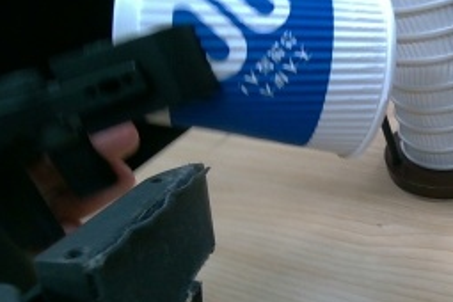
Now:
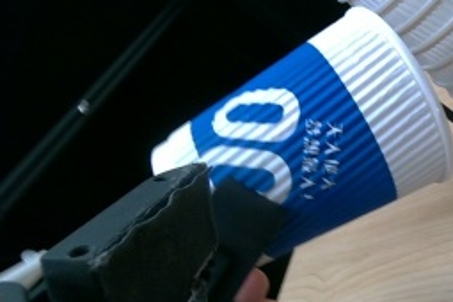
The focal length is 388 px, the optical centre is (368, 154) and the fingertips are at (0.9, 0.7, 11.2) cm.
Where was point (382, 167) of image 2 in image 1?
[316, 110]
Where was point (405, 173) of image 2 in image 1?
[329, 127]
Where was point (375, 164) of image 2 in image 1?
[313, 103]
